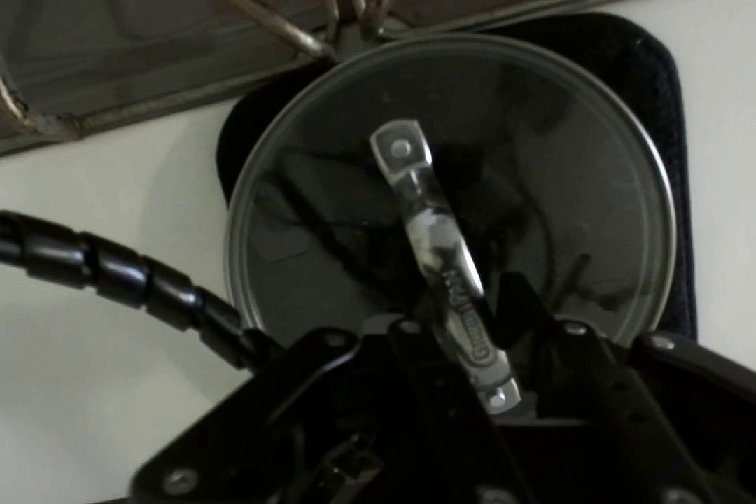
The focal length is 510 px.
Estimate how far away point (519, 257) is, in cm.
19.9
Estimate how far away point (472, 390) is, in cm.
9.5
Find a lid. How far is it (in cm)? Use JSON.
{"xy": [549, 170], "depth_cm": 18.9}
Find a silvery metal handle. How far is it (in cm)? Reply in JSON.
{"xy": [400, 148], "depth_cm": 17.9}
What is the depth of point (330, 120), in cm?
19.1
